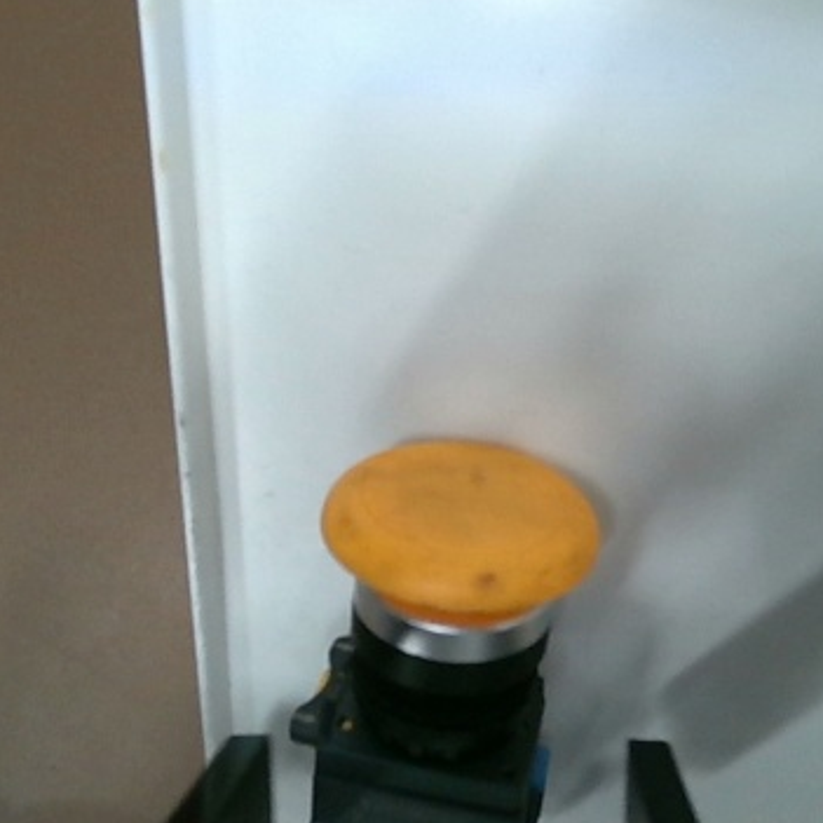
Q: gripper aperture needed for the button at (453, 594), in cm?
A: Probably around 3 cm.
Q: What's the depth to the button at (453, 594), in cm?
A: The camera is 12 cm from the button at (453, 594).
